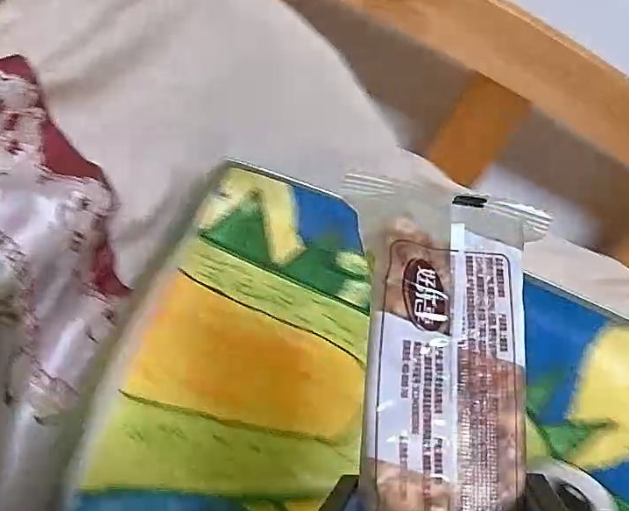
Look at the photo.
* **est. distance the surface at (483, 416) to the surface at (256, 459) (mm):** 152
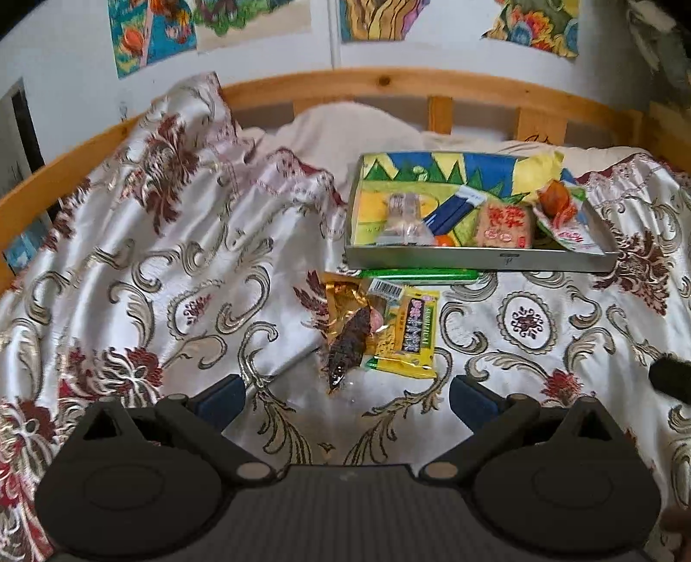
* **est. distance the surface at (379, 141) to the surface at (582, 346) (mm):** 439
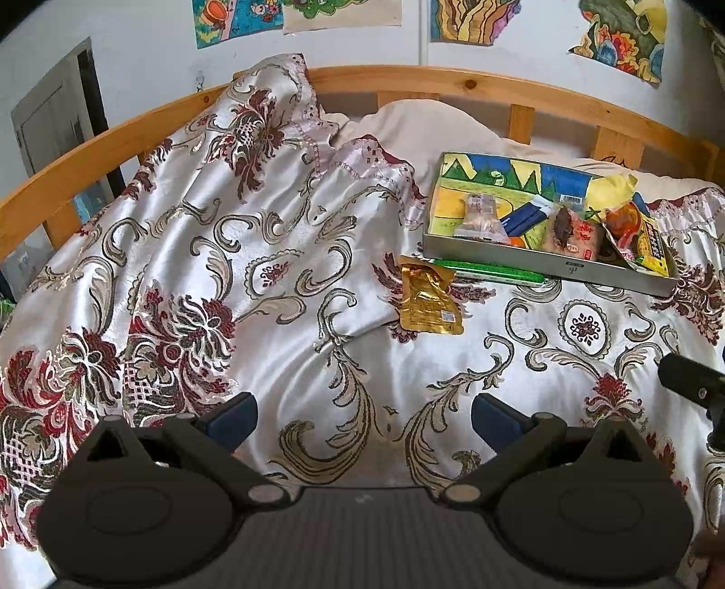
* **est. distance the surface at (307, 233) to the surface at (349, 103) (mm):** 381
